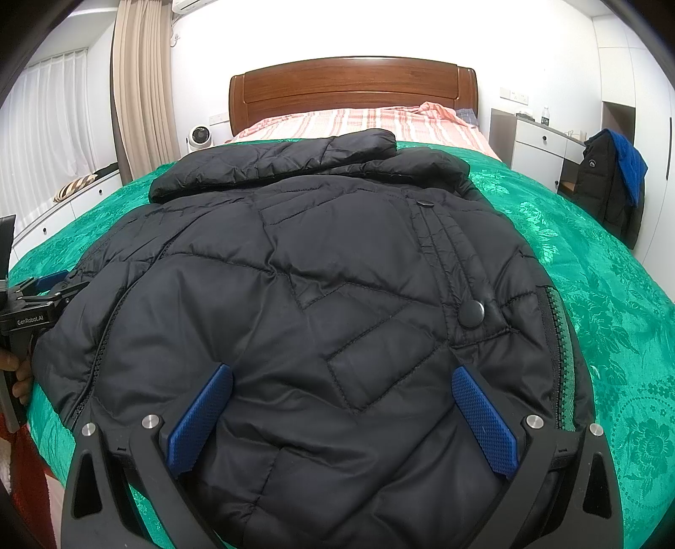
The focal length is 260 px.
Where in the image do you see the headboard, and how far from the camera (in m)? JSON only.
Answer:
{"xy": [352, 85], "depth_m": 1.332}

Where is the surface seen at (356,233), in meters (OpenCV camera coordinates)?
(0.009, -0.032, 0.149)

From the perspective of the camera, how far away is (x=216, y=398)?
8.5 cm

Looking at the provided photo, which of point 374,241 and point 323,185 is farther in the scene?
point 323,185

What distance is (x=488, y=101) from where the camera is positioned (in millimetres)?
1263

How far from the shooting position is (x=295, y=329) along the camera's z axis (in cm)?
10.4

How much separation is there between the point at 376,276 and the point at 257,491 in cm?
10.5

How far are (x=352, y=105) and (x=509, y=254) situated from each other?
5.742 feet

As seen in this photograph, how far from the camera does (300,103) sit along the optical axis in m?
1.440

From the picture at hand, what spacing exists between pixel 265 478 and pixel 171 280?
0.113m

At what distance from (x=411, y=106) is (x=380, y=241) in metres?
1.719

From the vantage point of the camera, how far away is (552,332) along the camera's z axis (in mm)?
90

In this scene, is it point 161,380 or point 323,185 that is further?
point 323,185

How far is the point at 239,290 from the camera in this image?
11.6cm

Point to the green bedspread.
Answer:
(612,296)

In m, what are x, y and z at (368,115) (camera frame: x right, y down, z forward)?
(0.165, -1.004, 1.264)

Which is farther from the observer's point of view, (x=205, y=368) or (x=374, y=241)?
(x=374, y=241)

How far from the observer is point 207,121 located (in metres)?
1.608

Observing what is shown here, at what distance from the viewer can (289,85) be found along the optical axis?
4.488ft
